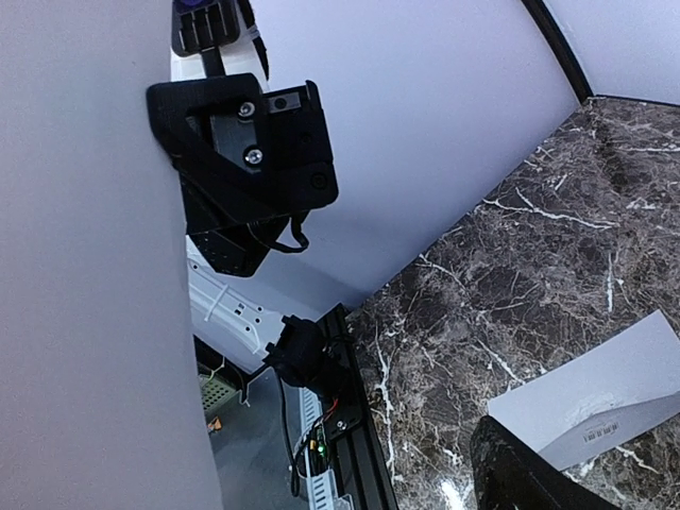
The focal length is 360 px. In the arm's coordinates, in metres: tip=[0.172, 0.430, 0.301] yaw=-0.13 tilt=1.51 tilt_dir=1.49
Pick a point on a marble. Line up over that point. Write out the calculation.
Marble: at (563, 259)
Spot straight below the gripper: below the picture
Offset right in the picture: about 0.158 m
Offset up in the picture: about 0.300 m
Picture right, in the arm's axes = (cos(yaw), sin(yaw)) = (cos(-0.13), sin(-0.13)) = (0.992, -0.130)
Picture up, in the arm's axes = (-sin(yaw), cos(yaw)) = (0.130, 0.992)
Move = offset right * picture right + offset up * picture up = 0.158 * (0.992, -0.130) + 0.300 * (0.130, 0.992) = (0.196, 0.277) m
New position = tip + move = (0.172, 0.430) + (0.196, 0.277) = (0.368, 0.707) m
Length of the move = sqrt(0.196^2 + 0.277^2) = 0.339 m
Lined up already (within 0.02 m)? 0.339 >= 0.02, so no
